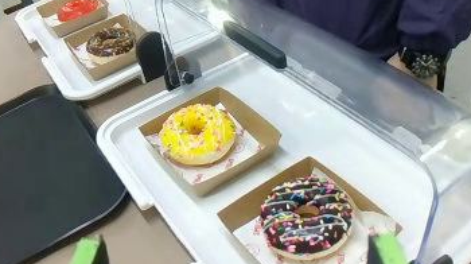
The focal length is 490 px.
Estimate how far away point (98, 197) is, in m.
0.58
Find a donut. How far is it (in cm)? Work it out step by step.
Location: (306, 214)
Endpoints: (264, 231), (352, 206)
Size in the image = √((352 − 264)² + (231 − 206)²) = 91 px
Actual size ≈ 9.0 cm
Depth = focal length × actual size / size in the image = 490 × 9.0 / 91 = 48.5 cm
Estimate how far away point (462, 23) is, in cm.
55.9
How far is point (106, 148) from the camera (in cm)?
61.5
